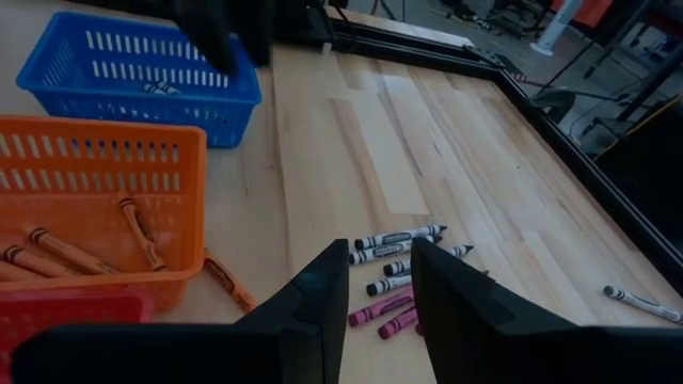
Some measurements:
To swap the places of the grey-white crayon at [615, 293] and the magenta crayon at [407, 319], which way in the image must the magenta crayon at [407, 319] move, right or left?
right
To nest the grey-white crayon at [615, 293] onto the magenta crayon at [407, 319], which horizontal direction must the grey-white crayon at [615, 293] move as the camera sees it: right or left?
left
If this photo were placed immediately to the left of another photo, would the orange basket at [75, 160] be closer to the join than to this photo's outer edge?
no
